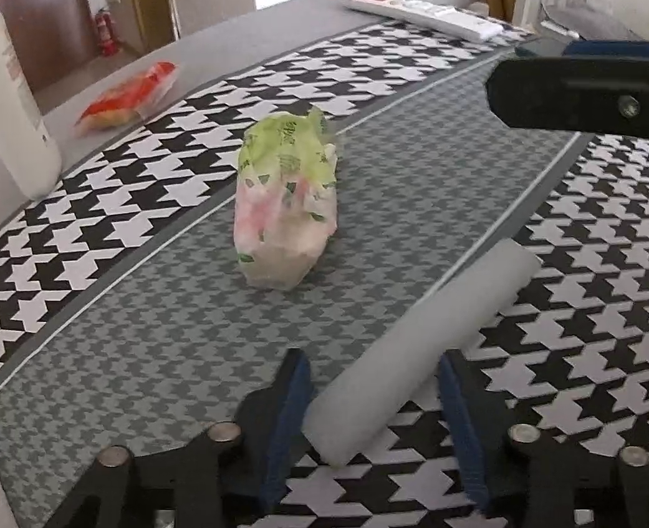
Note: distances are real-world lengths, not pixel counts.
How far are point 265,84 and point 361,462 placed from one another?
228 millimetres

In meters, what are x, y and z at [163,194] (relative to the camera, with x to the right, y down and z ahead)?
(-0.079, -0.033, 0.175)

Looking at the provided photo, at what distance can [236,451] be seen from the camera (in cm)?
7.3

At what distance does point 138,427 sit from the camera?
10.8 centimetres

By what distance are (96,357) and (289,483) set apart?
0.085 m

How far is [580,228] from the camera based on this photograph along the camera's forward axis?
14.1 cm

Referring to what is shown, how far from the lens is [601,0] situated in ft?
3.996

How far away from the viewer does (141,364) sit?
0.399ft

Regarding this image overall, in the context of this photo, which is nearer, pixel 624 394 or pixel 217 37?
pixel 624 394

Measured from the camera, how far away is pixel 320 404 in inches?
4.18

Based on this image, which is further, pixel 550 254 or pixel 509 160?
pixel 509 160

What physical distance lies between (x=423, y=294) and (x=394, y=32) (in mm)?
271

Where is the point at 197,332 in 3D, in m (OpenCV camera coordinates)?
(-0.044, 0.024, 0.128)

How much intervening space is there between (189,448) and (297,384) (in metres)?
0.037

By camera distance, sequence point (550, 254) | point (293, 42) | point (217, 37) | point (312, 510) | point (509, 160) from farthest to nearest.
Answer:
point (217, 37)
point (293, 42)
point (509, 160)
point (550, 254)
point (312, 510)

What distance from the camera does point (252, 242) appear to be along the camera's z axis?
117 mm

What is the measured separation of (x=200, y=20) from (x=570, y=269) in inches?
68.01

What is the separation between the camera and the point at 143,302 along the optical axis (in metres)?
0.137

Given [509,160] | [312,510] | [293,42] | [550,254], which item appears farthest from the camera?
[293,42]

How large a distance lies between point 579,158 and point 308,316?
0.169 metres

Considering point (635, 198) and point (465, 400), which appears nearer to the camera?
point (465, 400)

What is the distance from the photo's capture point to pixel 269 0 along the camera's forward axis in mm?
1041

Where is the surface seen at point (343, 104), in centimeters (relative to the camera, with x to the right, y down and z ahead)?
(1.0, -9.3, 21.0)
